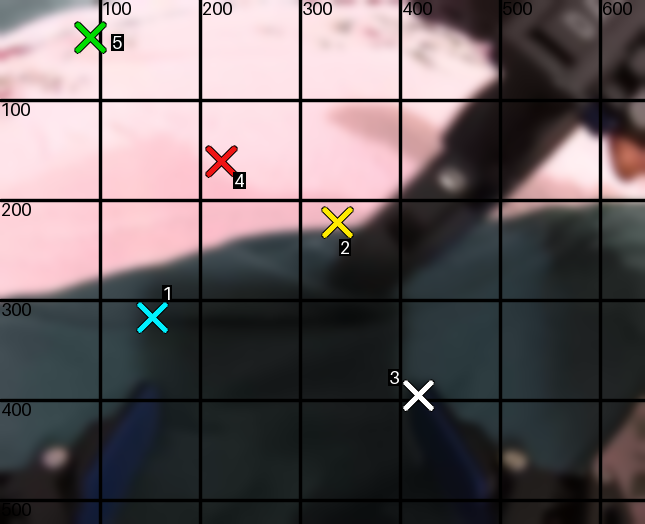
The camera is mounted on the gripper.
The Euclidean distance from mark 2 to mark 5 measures 42.2 centimeters.
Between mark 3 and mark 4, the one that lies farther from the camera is mark 4.
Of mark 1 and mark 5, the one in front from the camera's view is mark 1.
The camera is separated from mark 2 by 17.0 centimeters.
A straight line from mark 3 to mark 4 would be 15.7 centimeters long.
